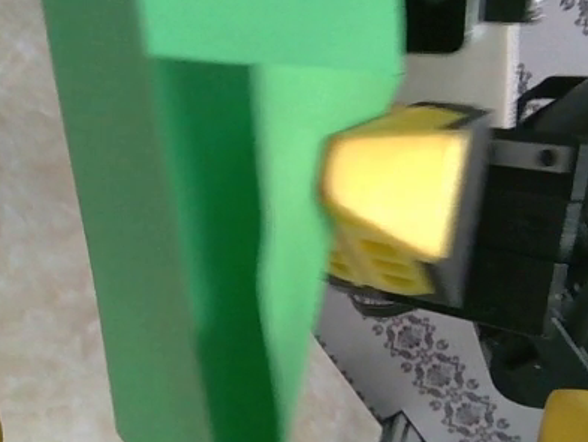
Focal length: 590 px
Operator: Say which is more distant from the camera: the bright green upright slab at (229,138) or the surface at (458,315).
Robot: the surface at (458,315)
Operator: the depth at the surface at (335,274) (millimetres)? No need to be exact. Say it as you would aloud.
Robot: one hundred seventy-nine millimetres
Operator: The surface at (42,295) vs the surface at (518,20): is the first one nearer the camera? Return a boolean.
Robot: false
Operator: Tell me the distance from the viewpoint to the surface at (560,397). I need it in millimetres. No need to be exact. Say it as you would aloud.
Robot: ninety-three millimetres
